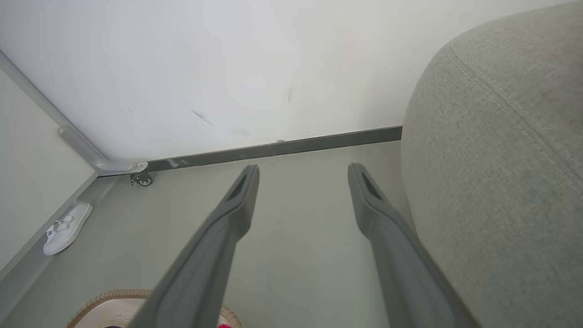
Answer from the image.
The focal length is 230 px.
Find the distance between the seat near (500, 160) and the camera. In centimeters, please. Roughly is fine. 15 centimeters
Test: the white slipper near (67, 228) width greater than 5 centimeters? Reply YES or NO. YES
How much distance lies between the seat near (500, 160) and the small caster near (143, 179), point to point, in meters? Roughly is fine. 0.85 meters
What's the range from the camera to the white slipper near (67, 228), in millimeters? 642 millimeters
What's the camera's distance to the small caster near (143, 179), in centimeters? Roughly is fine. 73 centimeters
